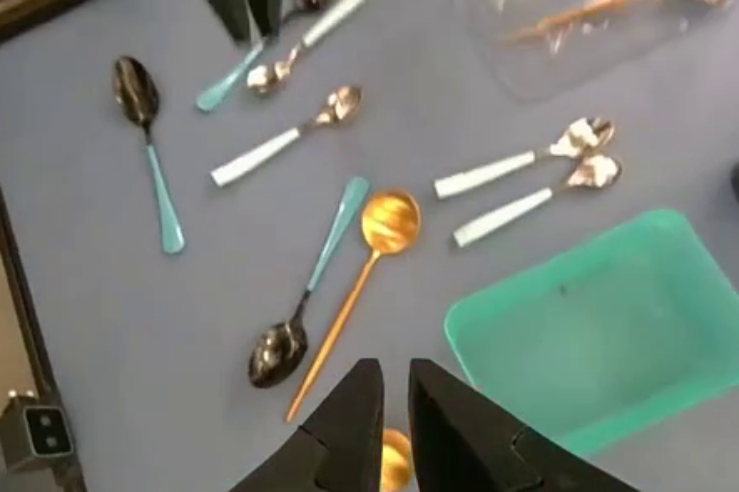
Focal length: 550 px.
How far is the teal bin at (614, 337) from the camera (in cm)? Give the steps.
Actual size ≈ 13.9 cm
Opposite edges: (567, 252), (648, 426)
Size in pixels = √((648 - 567)² + (426 - 252)²) = 192 px
Depth = focal length × actual size / size in pixels = 550 × 13.9 / 192 = 39.8 cm
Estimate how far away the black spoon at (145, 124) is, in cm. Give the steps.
Actual size ≈ 19.0 cm
Opposite edges: (125, 58), (183, 245)
Size in pixels = √((183 - 125)² + (245 - 58)²) = 196 px
Depth = focal length × actual size / size in pixels = 550 × 19.0 / 196 = 53.3 cm
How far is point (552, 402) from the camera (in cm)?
41.9
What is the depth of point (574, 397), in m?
0.418
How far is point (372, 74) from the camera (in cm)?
50.9
